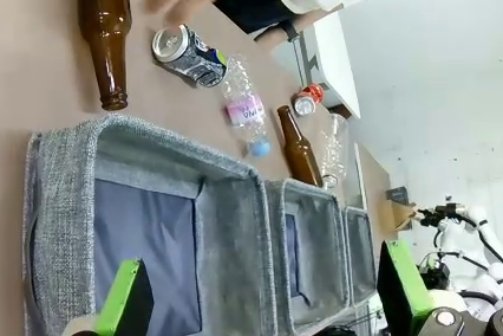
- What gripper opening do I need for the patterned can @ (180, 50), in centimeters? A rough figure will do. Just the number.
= 5
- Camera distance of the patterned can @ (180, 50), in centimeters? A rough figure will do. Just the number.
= 50
